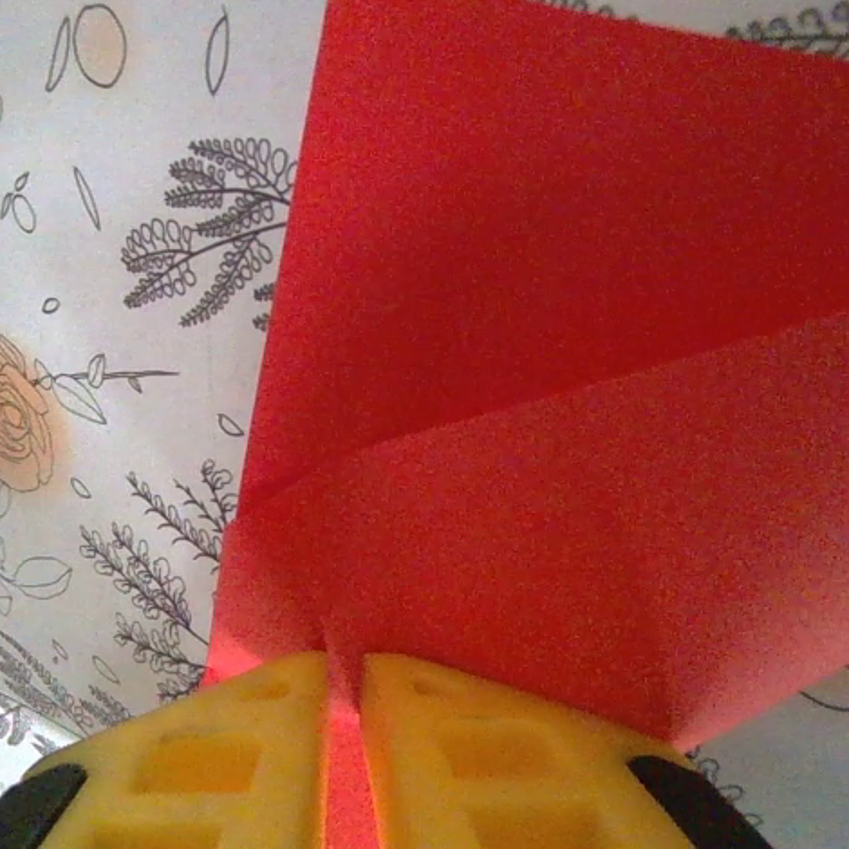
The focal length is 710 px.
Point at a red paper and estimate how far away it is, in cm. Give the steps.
Position in the image: (584, 441)
Edge pixels: (551, 695), (676, 33)
Size in the image = sqrt((676 - 551)^2 + (695 - 33)^2) = 674 px
Real size: about 6.2 cm
Depth = focal length * real size / size in the image = 710 * 6.2 / 674 = 6.5 cm
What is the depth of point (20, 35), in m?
0.09
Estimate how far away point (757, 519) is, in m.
0.06
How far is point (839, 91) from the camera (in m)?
0.05
